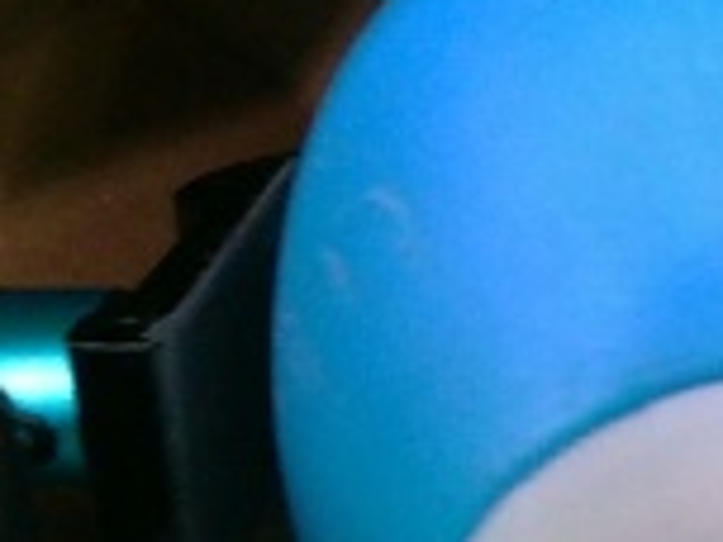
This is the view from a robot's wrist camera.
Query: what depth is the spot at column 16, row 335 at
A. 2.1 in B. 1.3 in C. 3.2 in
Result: C.
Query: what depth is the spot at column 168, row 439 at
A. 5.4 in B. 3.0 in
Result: B.
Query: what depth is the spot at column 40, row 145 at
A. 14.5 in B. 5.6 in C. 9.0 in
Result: B.
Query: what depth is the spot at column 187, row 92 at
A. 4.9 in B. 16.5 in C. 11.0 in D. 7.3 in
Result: D.
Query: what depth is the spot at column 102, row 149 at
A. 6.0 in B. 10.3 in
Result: A.
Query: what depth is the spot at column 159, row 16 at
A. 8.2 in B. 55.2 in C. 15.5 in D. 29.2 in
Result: A.
